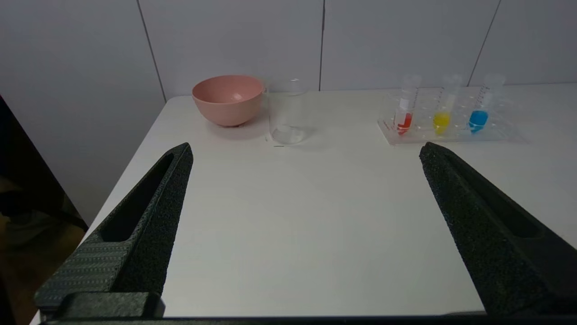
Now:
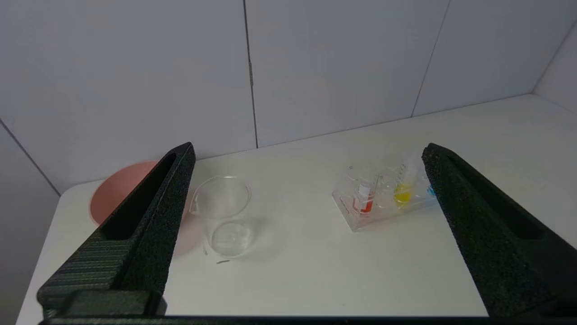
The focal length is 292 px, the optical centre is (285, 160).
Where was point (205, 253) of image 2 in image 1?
[266, 140]
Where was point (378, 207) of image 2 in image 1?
[417, 128]
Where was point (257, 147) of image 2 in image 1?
[319, 90]
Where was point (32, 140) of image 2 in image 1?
[159, 47]
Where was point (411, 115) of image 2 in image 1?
[468, 81]
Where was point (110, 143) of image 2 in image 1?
[209, 60]
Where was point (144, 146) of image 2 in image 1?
[232, 67]
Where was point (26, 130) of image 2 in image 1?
[158, 38]
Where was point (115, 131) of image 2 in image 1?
[214, 50]
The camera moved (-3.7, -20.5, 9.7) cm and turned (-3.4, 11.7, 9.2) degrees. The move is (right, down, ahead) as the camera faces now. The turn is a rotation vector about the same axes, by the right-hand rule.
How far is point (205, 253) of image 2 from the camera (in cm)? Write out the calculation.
Match in image 1: (266, 140)
Lens distortion: small
Without the rotation = (266, 140) rotated by (3.4, -11.7, -9.2) degrees = (200, 130)
Parallax in y = 130 - 253 = -123 px
Pixels from centre = 130 - 160 = -30 px
Depth = (focal length × move down - pixels from centre × move ahead) / parallax = (292 × (-20.5) - (-30) × 9.7) / (-123) = (-5986 - (-291)) / (-123) = -5695 / (-123) = 46.3 cm
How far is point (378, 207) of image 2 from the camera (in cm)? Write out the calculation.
Match in image 1: (417, 128)
Lens distortion: small
Without the rotation = (417, 128) rotated by (3.4, -11.7, -9.2) degrees = (344, 98)
Parallax in y = 98 - 207 = -109 px
Pixels from centre = 98 - 160 = -62 px
Depth = (focal length × move down - pixels from centre × move ahead) / parallax = (292 × (-20.5) - (-62) × 9.7) / (-109) = (-5986 - (-601.4)) / (-109) = -5384.6 / (-109) = 49.4 cm
